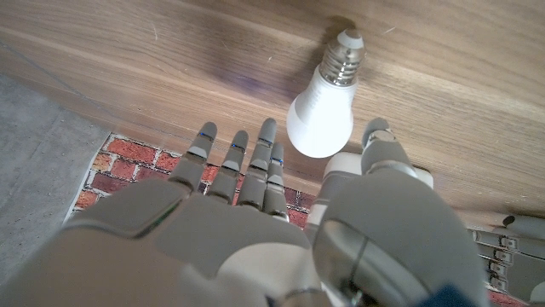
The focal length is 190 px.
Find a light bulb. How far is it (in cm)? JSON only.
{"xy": [321, 120], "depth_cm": 14.6}
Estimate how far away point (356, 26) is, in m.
0.120
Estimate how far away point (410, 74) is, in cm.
13.9
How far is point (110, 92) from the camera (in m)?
0.352
